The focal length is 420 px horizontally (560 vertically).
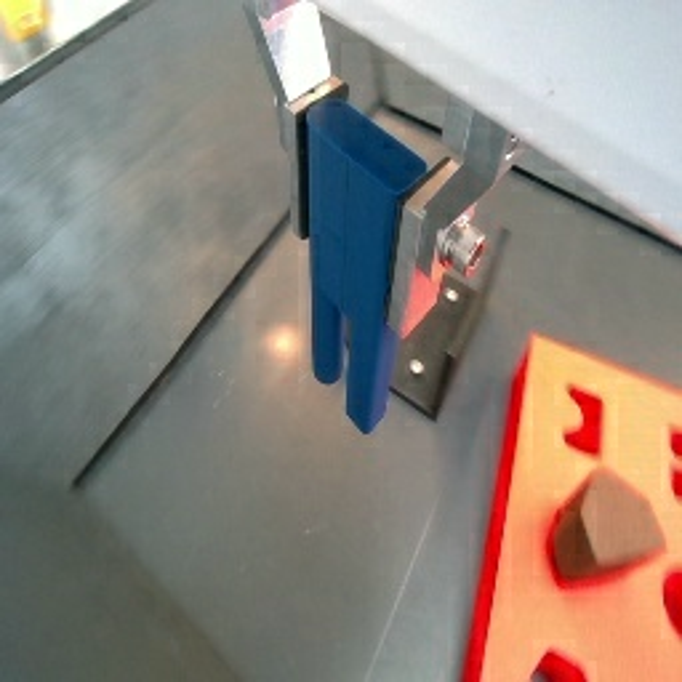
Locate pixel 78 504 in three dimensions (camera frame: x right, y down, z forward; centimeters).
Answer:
(-20.0, 9.5, 32.4)

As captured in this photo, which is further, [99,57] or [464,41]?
[99,57]

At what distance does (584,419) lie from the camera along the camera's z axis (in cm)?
30.7

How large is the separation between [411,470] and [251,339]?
0.176 meters

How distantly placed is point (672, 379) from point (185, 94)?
0.502 meters

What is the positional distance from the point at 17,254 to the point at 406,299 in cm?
33.5

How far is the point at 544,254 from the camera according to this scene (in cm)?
44.8

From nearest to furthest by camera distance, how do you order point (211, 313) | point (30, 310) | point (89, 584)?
point (89, 584) < point (30, 310) < point (211, 313)

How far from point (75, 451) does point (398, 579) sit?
0.878 feet

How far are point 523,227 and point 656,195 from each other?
445 mm

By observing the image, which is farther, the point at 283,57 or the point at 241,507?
the point at 241,507

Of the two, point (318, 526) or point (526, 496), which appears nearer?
point (526, 496)

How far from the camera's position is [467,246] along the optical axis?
107 millimetres

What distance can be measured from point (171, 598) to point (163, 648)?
0.040m

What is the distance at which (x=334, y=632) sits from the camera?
11.50 inches

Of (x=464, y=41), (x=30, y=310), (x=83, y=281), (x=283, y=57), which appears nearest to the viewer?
(x=464, y=41)

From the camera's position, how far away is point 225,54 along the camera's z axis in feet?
1.432

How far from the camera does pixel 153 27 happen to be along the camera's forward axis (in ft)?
1.280

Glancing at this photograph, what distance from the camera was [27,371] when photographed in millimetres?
320

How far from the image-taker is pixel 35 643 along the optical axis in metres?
0.232

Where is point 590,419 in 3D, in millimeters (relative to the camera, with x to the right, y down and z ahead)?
(190, 42, 306)

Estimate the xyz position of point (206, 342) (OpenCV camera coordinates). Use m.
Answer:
(-0.123, -0.001, 0.404)

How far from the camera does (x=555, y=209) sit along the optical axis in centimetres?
48.0
